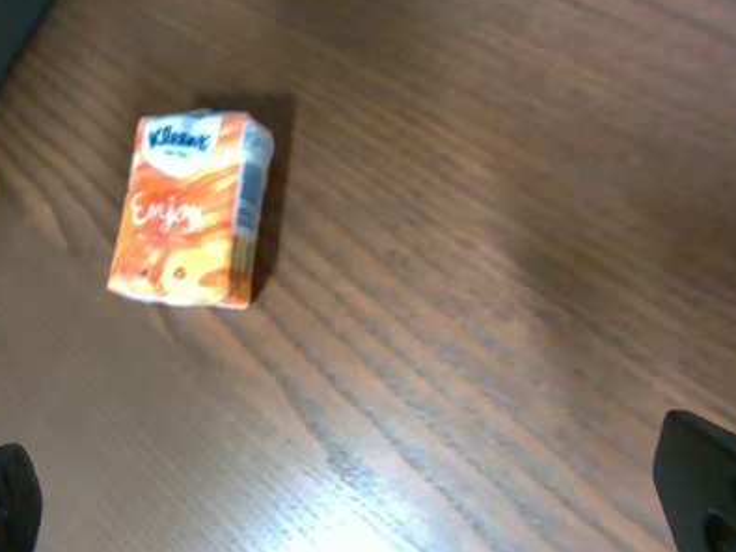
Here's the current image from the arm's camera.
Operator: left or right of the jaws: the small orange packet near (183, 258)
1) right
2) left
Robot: 2)
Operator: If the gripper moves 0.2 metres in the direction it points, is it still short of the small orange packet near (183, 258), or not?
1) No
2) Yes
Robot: 1)
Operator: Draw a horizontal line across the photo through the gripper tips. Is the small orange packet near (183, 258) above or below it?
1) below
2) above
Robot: 2)
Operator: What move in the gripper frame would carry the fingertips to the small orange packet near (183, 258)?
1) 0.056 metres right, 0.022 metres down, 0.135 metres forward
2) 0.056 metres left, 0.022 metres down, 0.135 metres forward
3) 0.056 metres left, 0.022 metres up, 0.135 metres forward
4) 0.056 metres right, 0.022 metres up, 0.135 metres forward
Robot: 2)
